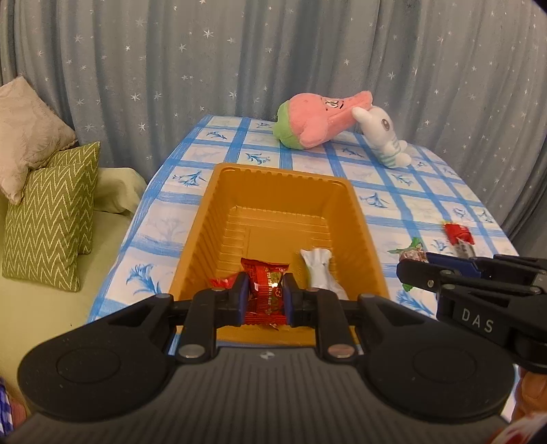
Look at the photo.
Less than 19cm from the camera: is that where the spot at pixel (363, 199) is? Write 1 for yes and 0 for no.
0
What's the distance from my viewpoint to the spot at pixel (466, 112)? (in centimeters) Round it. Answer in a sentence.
Measured from the camera, the spot at pixel (466, 112) is 68cm away.
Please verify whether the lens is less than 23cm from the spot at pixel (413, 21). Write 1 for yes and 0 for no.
0
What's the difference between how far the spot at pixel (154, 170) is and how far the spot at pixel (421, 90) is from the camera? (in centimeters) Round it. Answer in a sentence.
From the viewpoint, the spot at pixel (154, 170) is farther than the spot at pixel (421, 90) by approximately 20cm.
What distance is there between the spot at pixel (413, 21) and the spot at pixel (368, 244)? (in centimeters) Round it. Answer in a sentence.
From the spot at pixel (413, 21) to the spot at pixel (368, 244) it is 74cm.
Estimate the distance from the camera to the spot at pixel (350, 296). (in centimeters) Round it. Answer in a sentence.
From the viewpoint of this photo, the spot at pixel (350, 296) is 28cm away.
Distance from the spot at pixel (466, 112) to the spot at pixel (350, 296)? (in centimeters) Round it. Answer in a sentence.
In the real scene, the spot at pixel (350, 296) and the spot at pixel (466, 112) are separated by 91cm, point to point.
